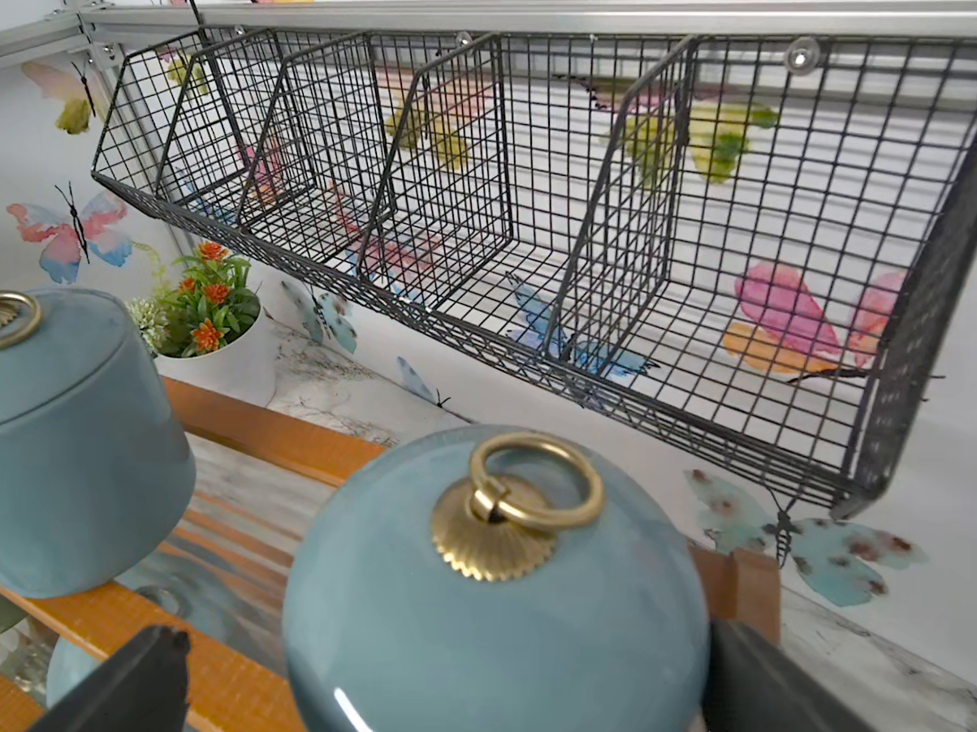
<question>Could you tell me the side and height adjustment to line the gripper up with the blue canister @ (x=21, y=421), in millimeters? Roughly is fine.</question>
<answer>left 116 / up 2</answer>
<question>How far past the fingertips, in the pointing direction, is the blue canister @ (x=21, y=421), in millimeters? Roughly is fine. Just the number.</question>
<answer>65</answer>
